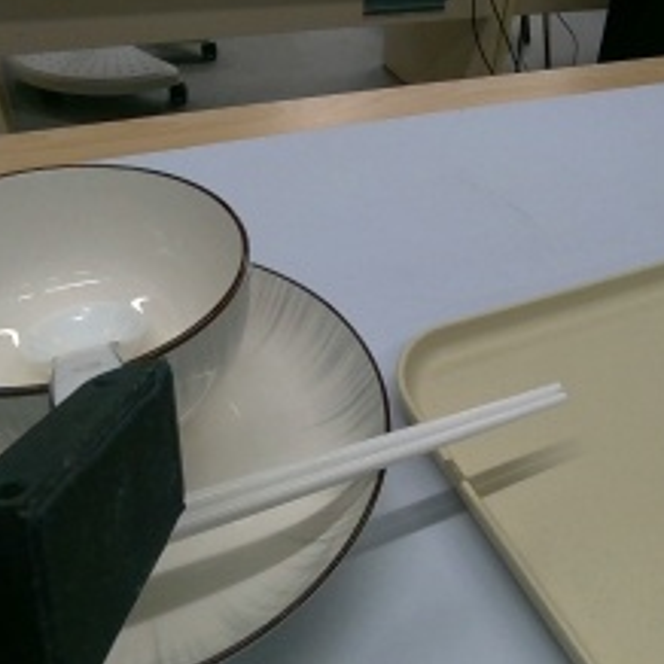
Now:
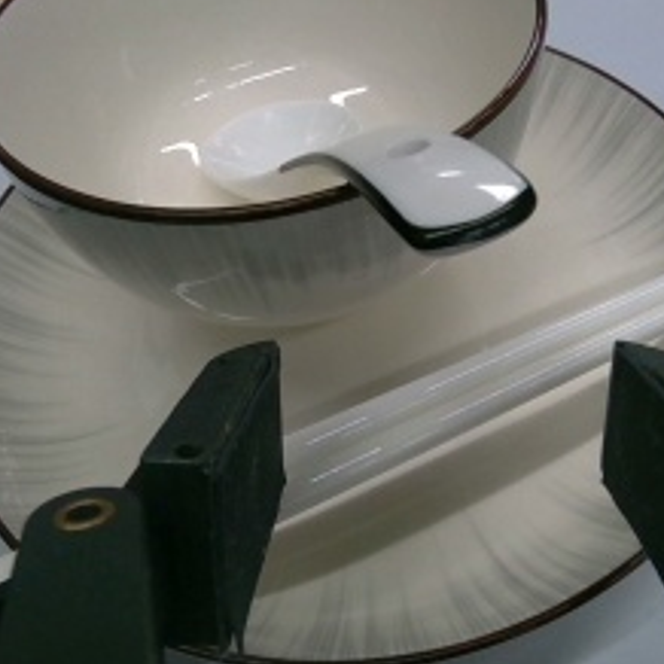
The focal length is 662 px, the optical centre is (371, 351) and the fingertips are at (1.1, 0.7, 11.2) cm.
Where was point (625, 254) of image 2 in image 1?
[329, 438]
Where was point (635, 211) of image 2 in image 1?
[340, 407]
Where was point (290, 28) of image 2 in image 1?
[100, 254]
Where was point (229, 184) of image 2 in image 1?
[39, 362]
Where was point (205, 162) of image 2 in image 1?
[23, 345]
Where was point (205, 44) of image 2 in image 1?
[34, 261]
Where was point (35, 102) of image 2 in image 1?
out of view
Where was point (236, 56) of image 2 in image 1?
[55, 269]
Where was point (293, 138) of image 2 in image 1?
[95, 330]
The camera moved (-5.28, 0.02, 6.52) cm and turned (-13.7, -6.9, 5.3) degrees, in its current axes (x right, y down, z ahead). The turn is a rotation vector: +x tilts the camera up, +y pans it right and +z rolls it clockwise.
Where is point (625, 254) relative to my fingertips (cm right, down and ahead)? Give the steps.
Match in image 1: (329, 438)
Lens distortion: small
Without the rotation = (329, 438) rotated by (13.7, 6.9, -5.3) degrees = (410, 279)
Shift in x = 410 − 625 = -215 px
Pixels from centre = 410 − 371 = 39 px
Depth = (focal length × move right − pixels from centre × move ahead) ÷ shift = (662 × (-5.28) − 39 × 6.52) ÷ (-215) = (-3495.36 − 254.28) ÷ (-215) = -3749.64 ÷ (-215) = 17.4 cm
Right of the camera = (x − centre x) × depth ÷ focal length = (625 − 371) × 17.4 ÷ 662 = 6.7 cm
Down from the camera = (y − centre y) × depth ÷ focal length = (254 − 351) × 17.4 ÷ 662 = -2.5 cm
From the fingertips = (right, down, depth) − fingertips = (6.7, -2.5, 17.4) − (1.1, 0.7, 11.2) = (5.6, -3.2, 6.2) cm
Between the fingers? no
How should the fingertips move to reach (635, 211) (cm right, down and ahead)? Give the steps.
Match in image 1: (340, 407)
Lens distortion: small
Without the rotation = (340, 407) rotated by (13.7, 6.9, -5.3) degrees = (418, 247)
Shift in x = 418 − 635 = -217 px
Pixels from centre = 418 − 371 = 47 px
Depth = (focal length × move right − pixels from centre × move ahead) ÷ shift = (662 × (-5.28) − 47 × 6.52) ÷ (-217) = (-3495.36 − 306.44) ÷ (-217) = -3801.8 ÷ (-217) = 17.5 cm
Right of the camera = (x − centre x) × depth ÷ focal length = (635 − 371) × 17.5 ÷ 662 = 7.0 cm
Down from the camera = (y − centre y) × depth ÷ focal length = (211 − 351) × 17.5 ÷ 662 = -3.7 cm
From the fingertips = (right, down, depth) − fingertips = (7.0, -3.7, 17.5) − (1.1, 0.7, 11.2) = (5.9, -4.4, 6.3) cm
Between the fingers? no
